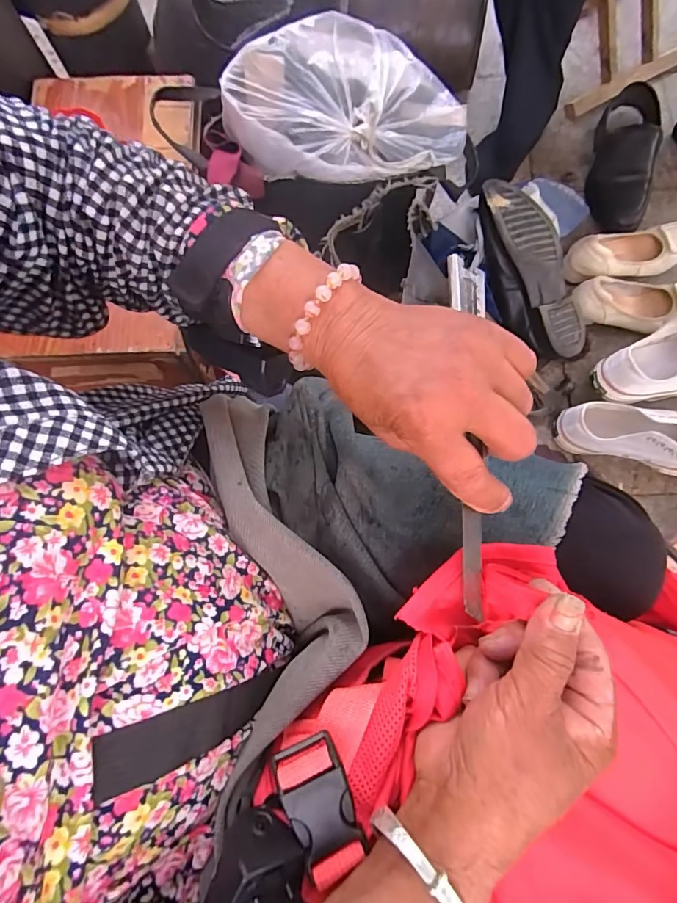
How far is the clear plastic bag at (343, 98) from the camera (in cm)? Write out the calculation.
Edge pixels: (222, 107), (465, 107)
True size parallel to the image plane ≈ 30.8 cm
Apparent size = 465 - 222 = 243 px
Focal length ≈ 460 px
Distance = focal length · true size / apparent size = 460 · 30.8 / 243 = 58.3 cm
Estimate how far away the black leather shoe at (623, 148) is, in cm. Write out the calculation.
Edge pixels: (641, 82), (605, 233)
True size parallel to the image plane ≈ 27.7 cm
Apparent size = √((641 - 605)² + (233 - 82)²) = 155 px
Distance = focal length · true size / apparent size = 460 · 27.7 / 155 = 82.2 cm
